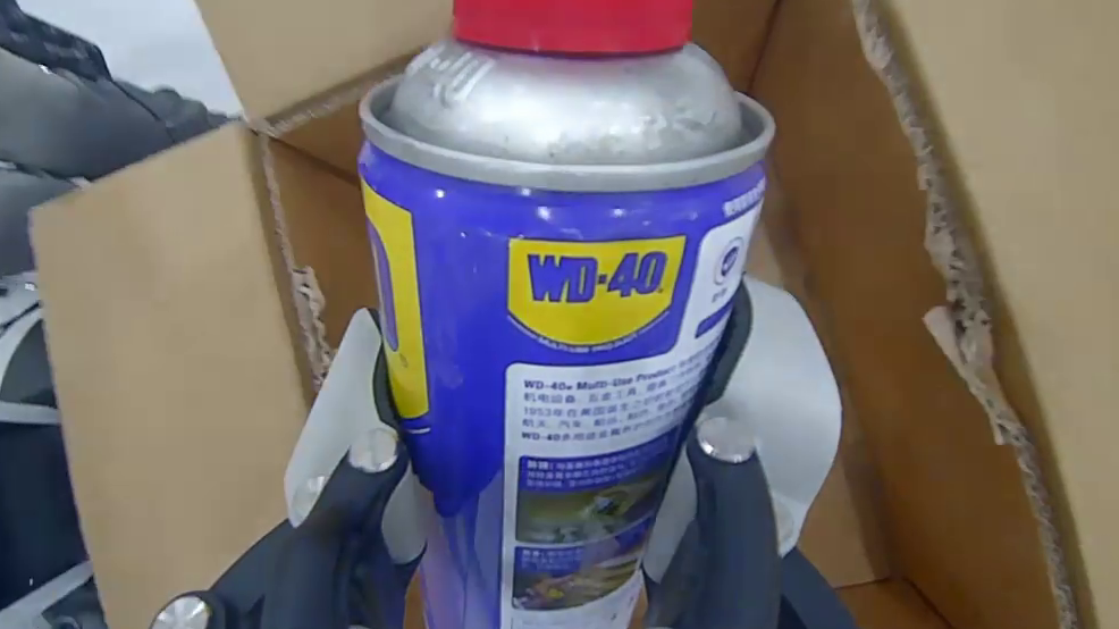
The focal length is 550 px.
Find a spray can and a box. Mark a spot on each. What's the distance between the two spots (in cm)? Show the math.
Spray can: pixel (564, 167), depth ≈ 6.5 cm
Box: pixel (1003, 42), depth ≈ 15.0 cm
Difference in the image plane ≈ 15.3 cm
Depth difference = 15.0 − 6.5 = 8.5 cm
Straight-line distance = √(difference in the image plane² + depth difference²) = √(15.3² + 8.5²) = 17.5 cm
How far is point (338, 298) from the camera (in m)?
0.235
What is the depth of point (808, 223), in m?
0.279
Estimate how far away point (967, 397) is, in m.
0.176
